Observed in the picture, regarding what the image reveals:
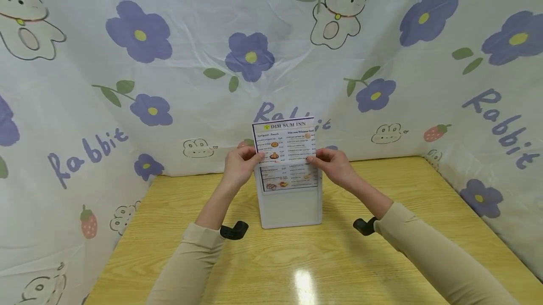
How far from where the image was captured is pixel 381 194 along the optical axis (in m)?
0.395

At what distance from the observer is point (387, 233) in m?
0.366

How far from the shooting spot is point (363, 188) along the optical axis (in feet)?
1.334

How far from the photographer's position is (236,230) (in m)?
0.405

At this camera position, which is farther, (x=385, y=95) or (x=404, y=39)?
(x=385, y=95)

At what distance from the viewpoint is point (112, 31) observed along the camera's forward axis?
425 millimetres

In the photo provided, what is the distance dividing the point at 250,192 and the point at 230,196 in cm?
27.8

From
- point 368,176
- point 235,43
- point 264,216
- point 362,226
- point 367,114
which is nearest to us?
point 362,226

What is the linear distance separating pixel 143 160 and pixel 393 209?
0.730 meters

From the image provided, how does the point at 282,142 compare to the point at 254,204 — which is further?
the point at 254,204

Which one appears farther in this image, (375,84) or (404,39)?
(375,84)

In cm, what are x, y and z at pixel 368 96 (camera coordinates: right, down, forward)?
(25.2, -17.3, 58.3)

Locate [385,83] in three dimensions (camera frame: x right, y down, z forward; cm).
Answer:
(28.8, -20.6, 56.0)

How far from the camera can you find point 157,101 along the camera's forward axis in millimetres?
538

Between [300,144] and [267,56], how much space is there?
244 millimetres

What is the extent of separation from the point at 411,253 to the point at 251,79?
0.513m

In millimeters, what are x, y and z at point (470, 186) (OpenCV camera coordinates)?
(556, 108, 602)

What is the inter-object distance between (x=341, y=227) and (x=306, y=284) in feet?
0.583

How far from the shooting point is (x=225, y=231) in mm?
394

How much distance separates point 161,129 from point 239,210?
35.0 centimetres

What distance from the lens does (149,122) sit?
58.2 centimetres

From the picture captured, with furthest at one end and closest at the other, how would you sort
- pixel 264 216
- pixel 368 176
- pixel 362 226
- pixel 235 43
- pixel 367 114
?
pixel 368 176
pixel 367 114
pixel 264 216
pixel 235 43
pixel 362 226

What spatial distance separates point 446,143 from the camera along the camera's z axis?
679 millimetres
